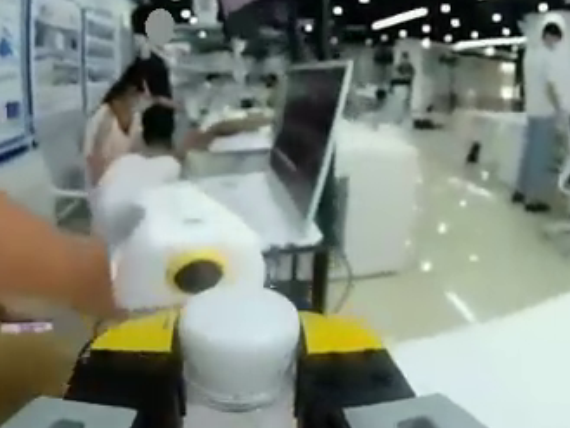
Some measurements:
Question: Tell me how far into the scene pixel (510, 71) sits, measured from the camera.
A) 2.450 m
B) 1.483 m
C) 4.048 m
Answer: C

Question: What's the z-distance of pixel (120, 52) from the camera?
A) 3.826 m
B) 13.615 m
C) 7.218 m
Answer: A

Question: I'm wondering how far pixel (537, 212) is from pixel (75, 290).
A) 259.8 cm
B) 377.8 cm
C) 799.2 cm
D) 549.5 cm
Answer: B

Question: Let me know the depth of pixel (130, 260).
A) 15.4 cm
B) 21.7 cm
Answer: A

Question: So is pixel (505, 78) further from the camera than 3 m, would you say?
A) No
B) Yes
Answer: B

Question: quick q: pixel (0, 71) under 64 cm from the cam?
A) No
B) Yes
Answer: A

